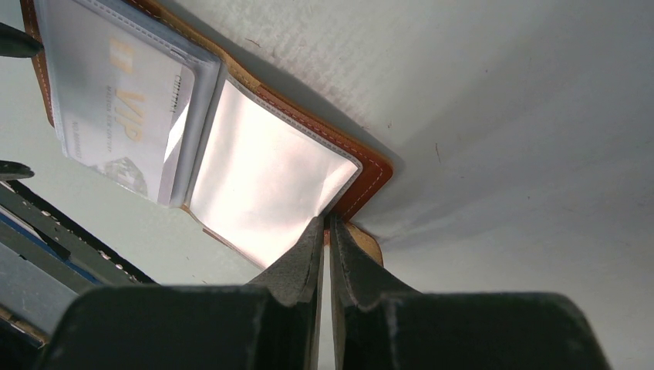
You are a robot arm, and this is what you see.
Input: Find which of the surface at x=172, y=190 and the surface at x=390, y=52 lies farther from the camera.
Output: the surface at x=172, y=190
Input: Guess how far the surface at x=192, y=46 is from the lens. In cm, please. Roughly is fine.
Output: 12 cm
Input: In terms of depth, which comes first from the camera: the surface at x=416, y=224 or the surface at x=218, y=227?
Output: the surface at x=416, y=224
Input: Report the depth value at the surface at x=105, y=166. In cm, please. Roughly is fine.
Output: 16 cm
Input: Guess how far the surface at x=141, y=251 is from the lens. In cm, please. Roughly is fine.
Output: 24 cm
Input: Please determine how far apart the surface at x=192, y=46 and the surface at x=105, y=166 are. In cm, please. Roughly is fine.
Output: 9 cm
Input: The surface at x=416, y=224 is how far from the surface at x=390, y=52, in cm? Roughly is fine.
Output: 7 cm
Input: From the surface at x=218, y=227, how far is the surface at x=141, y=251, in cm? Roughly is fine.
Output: 11 cm
